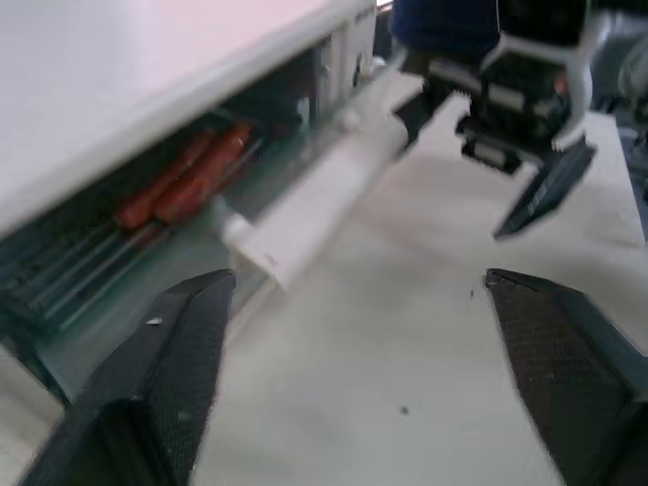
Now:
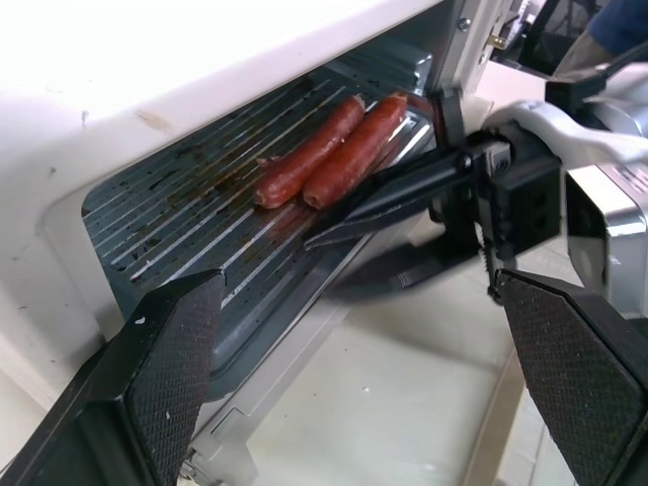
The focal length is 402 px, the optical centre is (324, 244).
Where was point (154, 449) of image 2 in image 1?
on the gripper
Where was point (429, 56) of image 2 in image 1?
[308, 99]
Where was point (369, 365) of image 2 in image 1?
[282, 372]
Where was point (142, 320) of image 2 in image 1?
on the gripper
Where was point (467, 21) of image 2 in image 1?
[327, 69]
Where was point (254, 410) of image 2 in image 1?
hidden
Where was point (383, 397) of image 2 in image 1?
[293, 399]
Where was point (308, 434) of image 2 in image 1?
[224, 438]
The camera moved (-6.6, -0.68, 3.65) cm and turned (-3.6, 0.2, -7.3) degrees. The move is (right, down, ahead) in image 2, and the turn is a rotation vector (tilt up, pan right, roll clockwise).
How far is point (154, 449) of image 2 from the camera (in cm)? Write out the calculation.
Match in image 1: it moves with the camera, so can't triangulate
Depth by eye: about 6.2 cm
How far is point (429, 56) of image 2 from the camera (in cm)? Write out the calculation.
Match in image 1: (308, 99)
Lens distortion: small
Corrected for the turn = (308, 99) rotated by (3.6, -0.2, 7.3) degrees = (327, 69)
Disparity in x = 327 - 429 = -102 px
Pixels from centre = 327 - 324 = 3 px
Depth = (focal length * move right - pixels from centre * move ahead) / disparity = (402 * (-6.6) - 3 * 3.65) / (-102) = (-2653.2 - 10.95) / (-102) = -2664.15 / (-102) = 26.1 cm
